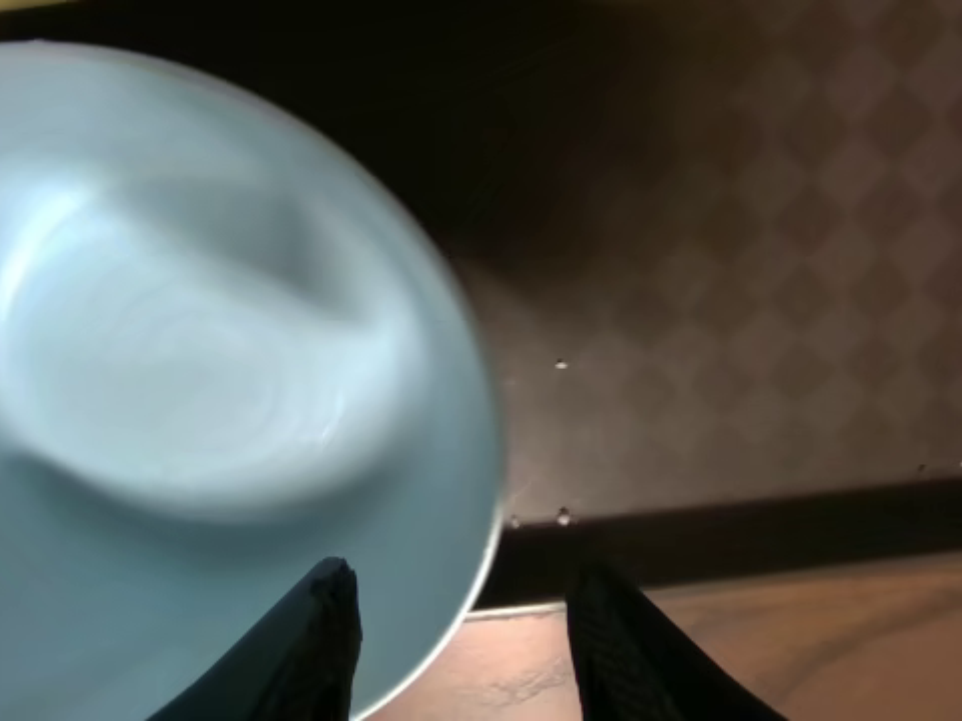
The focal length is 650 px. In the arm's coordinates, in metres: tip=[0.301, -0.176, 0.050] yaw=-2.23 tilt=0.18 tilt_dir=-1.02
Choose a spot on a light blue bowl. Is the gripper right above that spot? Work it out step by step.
Light blue bowl: at (21, 599)
Spot straight below the gripper: (445, 536)
Error right in the image: about -0.083 m
Error up in the image: about -0.023 m
Image right, in the arm's axes = (cos(yaw), sin(yaw)) = (cos(-2.23), sin(-2.23)) = (-0.612, -0.790)
Image up, in the arm's axes = (-sin(yaw), cos(yaw)) = (0.790, -0.612)
Move = error right * image right + error up * image up = -0.083 * (-0.612, -0.790) + (-0.023) * (0.790, -0.612) = (0.033, 0.080) m
Target = tip + move = (0.301, -0.176) + (0.033, 0.080) = (0.334, -0.096) m
Distance to move = sqrt(0.033^2 + 0.080^2) = 0.087 m
Lined up (within 0.02 m)? 0.087 >= 0.02, so no
